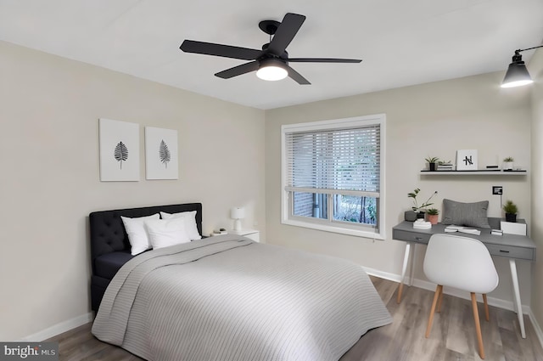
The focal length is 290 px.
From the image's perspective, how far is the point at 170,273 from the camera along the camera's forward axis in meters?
2.26

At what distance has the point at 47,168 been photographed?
254cm

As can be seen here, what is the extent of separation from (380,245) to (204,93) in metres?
3.11

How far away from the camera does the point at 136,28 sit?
214cm

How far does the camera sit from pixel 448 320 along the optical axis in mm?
2734

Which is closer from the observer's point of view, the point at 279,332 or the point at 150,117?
the point at 279,332

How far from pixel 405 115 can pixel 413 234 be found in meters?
1.51

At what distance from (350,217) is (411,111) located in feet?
5.45

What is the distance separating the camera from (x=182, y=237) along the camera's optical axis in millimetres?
3082

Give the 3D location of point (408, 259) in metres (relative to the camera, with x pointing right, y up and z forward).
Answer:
(1.69, -0.97, 3.55)

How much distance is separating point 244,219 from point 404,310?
257 centimetres

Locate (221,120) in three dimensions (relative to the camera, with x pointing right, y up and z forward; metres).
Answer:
(-0.73, 0.88, 4.21)

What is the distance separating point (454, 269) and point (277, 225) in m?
2.94

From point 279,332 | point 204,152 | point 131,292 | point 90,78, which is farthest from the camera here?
point 204,152

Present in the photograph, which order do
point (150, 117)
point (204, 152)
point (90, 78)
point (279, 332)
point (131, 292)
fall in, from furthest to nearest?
1. point (204, 152)
2. point (150, 117)
3. point (90, 78)
4. point (131, 292)
5. point (279, 332)

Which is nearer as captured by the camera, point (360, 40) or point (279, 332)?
point (279, 332)

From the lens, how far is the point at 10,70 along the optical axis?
2355mm

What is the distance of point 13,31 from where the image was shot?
7.18ft

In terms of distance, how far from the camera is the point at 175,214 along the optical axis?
3338 mm

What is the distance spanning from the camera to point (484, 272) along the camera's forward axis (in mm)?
2213

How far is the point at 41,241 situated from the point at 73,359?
1.02 meters

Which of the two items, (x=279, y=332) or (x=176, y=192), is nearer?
(x=279, y=332)

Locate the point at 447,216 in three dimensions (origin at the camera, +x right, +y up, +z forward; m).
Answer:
(1.96, -0.40, 3.21)
